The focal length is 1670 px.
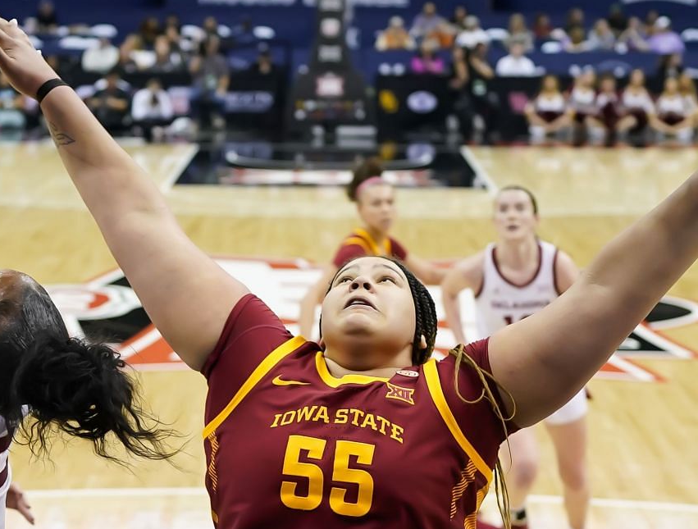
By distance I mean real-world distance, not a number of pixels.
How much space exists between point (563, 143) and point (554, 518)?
16.4 m

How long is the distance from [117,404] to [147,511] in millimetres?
4979

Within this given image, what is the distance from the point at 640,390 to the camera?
10.2 m

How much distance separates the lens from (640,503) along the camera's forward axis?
820cm

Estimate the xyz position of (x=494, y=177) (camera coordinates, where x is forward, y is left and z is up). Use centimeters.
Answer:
(2008, -169, 101)

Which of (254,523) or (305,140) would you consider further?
(305,140)

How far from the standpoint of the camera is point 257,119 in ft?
78.6

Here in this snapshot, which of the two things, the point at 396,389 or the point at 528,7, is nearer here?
the point at 396,389

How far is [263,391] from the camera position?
2.84 m

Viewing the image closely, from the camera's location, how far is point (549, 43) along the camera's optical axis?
25750mm

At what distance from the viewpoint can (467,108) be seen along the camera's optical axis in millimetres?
24177

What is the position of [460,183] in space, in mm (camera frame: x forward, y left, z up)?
(19356, -1255, 914)

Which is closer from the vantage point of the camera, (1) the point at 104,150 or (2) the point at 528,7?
(1) the point at 104,150

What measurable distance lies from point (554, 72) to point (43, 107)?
22.4 m

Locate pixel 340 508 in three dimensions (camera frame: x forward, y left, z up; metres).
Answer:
(2.69, 0.01, -0.39)

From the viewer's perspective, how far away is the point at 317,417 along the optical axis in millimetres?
2769

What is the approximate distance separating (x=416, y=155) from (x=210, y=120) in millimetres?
3542

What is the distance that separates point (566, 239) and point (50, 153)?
8.38 metres

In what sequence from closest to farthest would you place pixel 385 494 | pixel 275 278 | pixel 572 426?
pixel 385 494 < pixel 572 426 < pixel 275 278

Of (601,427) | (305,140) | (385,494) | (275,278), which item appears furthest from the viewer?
(305,140)

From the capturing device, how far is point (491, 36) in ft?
87.1

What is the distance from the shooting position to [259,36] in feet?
87.2

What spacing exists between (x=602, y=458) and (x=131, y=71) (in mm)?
16023
